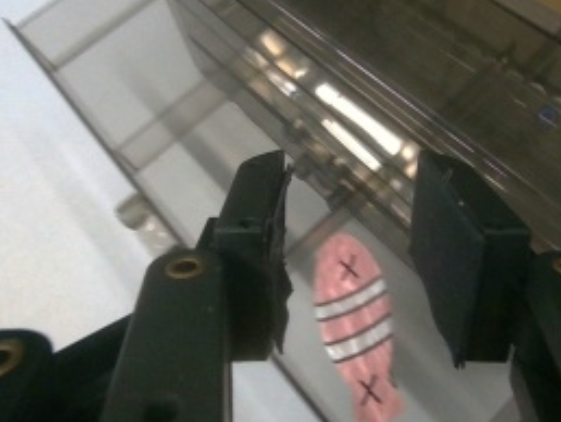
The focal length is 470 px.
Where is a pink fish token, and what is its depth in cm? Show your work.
Location: (351, 292)
Endpoints: (324, 339), (389, 320)
Size in pixels = √((389 − 324)² + (339 − 320)²) = 68 px
Actual size ≈ 1.9 cm
Depth = focal length × actual size ÷ size in pixels = 470 × 1.9 ÷ 68 = 13.1 cm
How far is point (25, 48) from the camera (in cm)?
31.6
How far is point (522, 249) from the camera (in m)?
0.073
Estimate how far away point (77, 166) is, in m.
0.270
